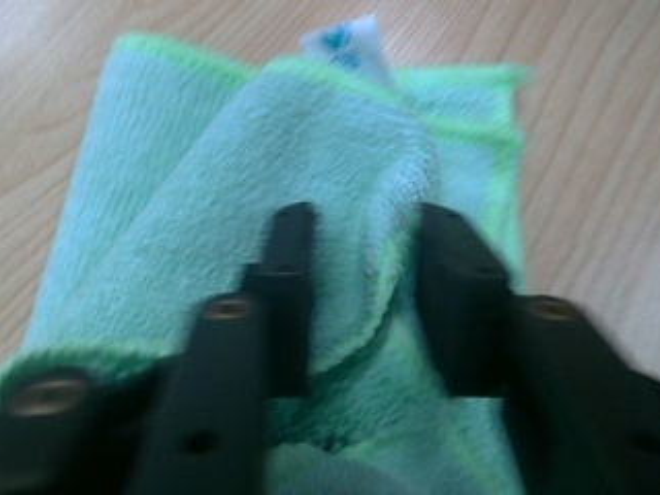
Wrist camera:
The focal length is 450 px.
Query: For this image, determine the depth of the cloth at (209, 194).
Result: 4.4 in.
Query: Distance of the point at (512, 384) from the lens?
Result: 2.8 in.
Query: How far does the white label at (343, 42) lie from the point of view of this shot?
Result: 5.3 in.
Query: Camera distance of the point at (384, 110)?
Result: 4.6 in.
